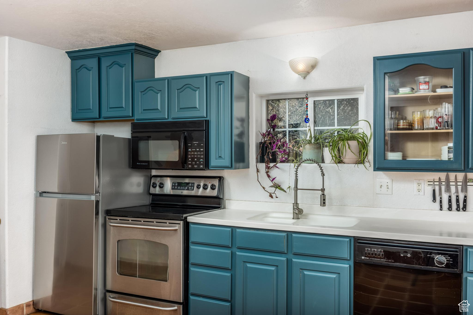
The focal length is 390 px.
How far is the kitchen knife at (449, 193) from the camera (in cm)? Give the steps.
Edges: (446, 173), (450, 210)
Physical size across the view ≈ 25.6 cm
Apparent size = sqrt((450 - 446)^2 + (210 - 173)^2) = 37 px
Depth = focal length * physical size / apparent size = 390 * 25.6 / 37 = 269.8 cm
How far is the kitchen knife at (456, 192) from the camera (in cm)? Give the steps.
Edges: (455, 174), (458, 211)
Physical size across the view ≈ 24.7 cm
Apparent size = sqrt((458 - 455)^2 + (211 - 174)^2) = 37 px
Depth = focal length * physical size / apparent size = 390 * 24.7 / 37 = 260.4 cm
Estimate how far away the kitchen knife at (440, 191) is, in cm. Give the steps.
Edges: (439, 177), (440, 210)
Physical size across the view ≈ 22.9 cm
Apparent size = sqrt((440 - 439)^2 + (210 - 177)^2) = 33 px
Depth = focal length * physical size / apparent size = 390 * 22.9 / 33 = 270.6 cm
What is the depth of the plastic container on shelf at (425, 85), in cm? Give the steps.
Edges: (415, 78), (432, 78)
Physical size across the view ≈ 11.3 cm
Apparent size = 432 - 415 = 17 px
Depth = focal length * physical size / apparent size = 390 * 11.3 / 17 = 259.2 cm
